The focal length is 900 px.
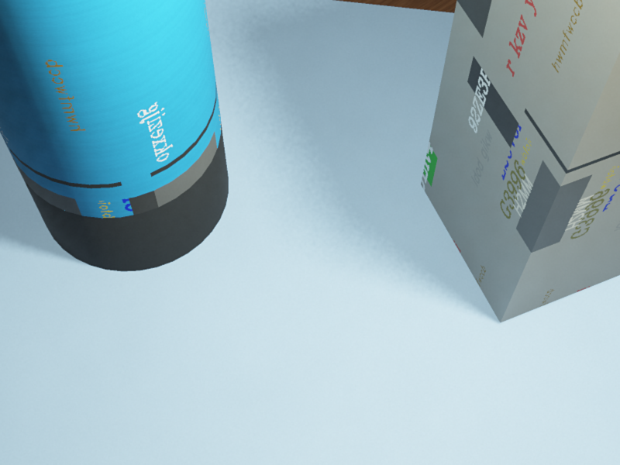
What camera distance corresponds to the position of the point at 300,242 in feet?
1.164

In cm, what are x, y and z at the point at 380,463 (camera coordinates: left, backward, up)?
(-2.4, -31.1, -8.0)

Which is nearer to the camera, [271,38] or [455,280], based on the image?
[455,280]

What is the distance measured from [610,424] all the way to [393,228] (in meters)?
0.108

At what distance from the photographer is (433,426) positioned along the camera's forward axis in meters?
0.317

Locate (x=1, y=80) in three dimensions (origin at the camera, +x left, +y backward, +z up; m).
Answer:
(0.087, -0.257, 0.043)

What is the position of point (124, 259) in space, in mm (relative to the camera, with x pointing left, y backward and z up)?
(70, -340, -10)

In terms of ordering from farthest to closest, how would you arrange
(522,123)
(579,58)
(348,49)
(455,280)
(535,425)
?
(348,49) → (455,280) → (535,425) → (522,123) → (579,58)

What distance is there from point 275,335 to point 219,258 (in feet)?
0.130

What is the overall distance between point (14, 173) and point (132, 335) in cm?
9.1

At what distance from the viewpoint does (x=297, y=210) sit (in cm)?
36.2

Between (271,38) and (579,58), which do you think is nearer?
(579,58)

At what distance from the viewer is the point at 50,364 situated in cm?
32.9

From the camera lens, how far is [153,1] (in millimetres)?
242

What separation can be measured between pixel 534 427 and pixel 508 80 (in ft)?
0.414

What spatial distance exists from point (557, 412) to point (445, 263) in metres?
0.069

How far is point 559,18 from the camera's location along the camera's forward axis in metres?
0.227

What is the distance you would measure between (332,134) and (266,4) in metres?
0.080

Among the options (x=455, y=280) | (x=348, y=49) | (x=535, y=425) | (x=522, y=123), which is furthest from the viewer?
(x=348, y=49)

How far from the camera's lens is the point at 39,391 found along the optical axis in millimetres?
323

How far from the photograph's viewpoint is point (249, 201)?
14.35 inches

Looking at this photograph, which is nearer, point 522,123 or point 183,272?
point 522,123

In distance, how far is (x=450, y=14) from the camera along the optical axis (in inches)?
16.38
